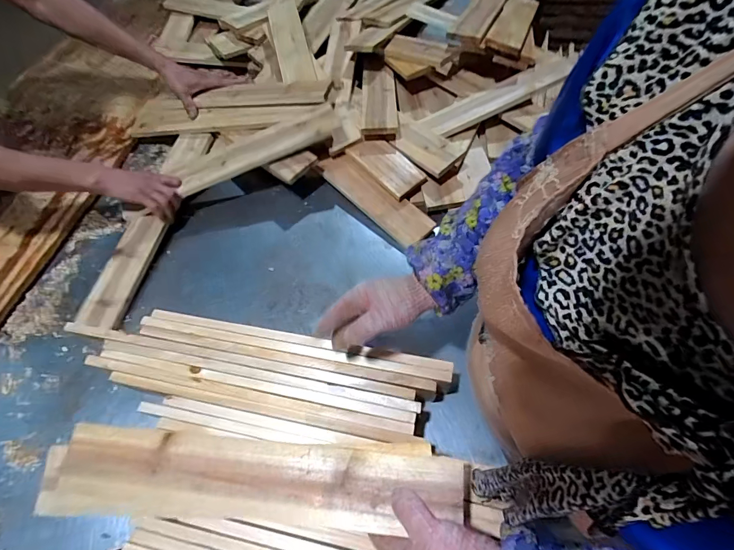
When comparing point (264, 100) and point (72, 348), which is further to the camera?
point (264, 100)

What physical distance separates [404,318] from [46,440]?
600 millimetres

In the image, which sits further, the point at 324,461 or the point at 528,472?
the point at 324,461

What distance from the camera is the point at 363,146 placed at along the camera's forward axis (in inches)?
32.44

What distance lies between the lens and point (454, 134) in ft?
2.696

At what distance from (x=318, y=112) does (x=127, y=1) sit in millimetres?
1523

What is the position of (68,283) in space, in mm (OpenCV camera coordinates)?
(-588, 17, 744)

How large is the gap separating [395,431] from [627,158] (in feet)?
1.385

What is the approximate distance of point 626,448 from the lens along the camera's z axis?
0.670 ft

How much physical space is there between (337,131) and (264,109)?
0.193m

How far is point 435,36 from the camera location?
1.069 m

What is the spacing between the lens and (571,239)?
24.0 cm

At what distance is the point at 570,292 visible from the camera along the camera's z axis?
0.238 m

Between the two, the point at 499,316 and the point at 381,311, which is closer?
the point at 499,316

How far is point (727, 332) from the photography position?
164mm

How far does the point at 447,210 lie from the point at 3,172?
784mm

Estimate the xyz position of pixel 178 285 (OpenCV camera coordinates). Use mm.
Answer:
(-368, 21, 736)

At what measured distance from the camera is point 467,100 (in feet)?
2.734

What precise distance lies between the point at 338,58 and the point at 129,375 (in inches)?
32.76

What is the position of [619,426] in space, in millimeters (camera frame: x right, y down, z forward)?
(139, 83, 207)

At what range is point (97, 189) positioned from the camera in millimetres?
710

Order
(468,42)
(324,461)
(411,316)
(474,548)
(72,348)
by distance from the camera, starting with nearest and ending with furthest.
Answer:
(474,548)
(324,461)
(411,316)
(72,348)
(468,42)

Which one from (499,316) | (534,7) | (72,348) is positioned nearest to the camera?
(499,316)
